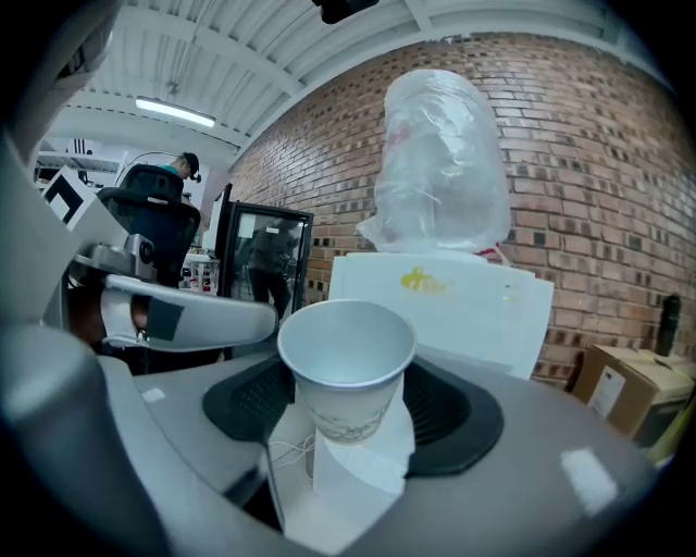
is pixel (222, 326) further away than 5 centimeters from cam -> Yes
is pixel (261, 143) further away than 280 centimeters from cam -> No
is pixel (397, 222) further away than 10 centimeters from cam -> Yes
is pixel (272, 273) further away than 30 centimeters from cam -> Yes
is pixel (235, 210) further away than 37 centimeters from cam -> Yes
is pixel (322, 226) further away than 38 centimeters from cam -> Yes
